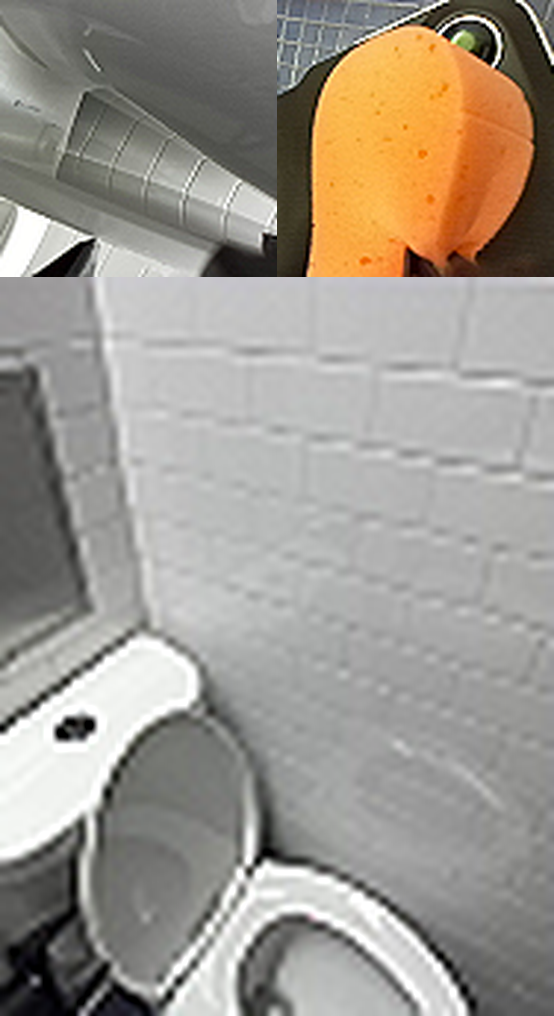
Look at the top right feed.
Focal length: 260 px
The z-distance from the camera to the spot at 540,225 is 8.3 inches.
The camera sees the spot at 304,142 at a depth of 11.9 inches.
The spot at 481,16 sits 8.2 inches from the camera.
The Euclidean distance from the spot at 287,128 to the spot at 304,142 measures 1.5 inches.
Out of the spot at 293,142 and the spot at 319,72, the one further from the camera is the spot at 293,142.
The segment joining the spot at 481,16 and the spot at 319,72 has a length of 6.5 inches.
